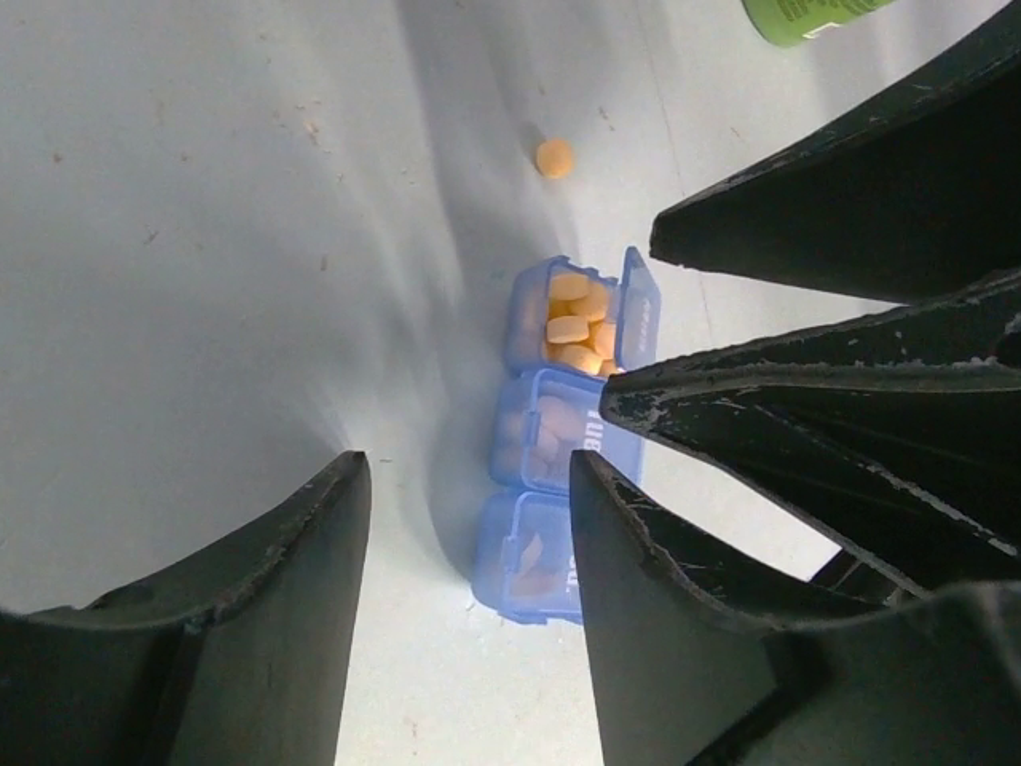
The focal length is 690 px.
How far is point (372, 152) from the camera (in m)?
0.160
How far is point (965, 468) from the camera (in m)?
0.115
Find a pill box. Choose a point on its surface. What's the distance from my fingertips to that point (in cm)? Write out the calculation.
Where the fingertips would meet: at (466, 472), depth ≈ 14.9 cm
Pill box: at (527, 565), depth ≈ 15.5 cm
Ahead = object depth - fingertip depth = 15.5 - 14.9 = 0.6 cm
Right of the fingertips ≈ 1.4 cm
Down from the fingertips ≈ 2.2 cm
Distance = sqrt(ahead^2 + right^2 + down^2) = sqrt(0.6^2 + 1.4^2 + 2.2^2) = 2.7 cm
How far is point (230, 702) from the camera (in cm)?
6.4
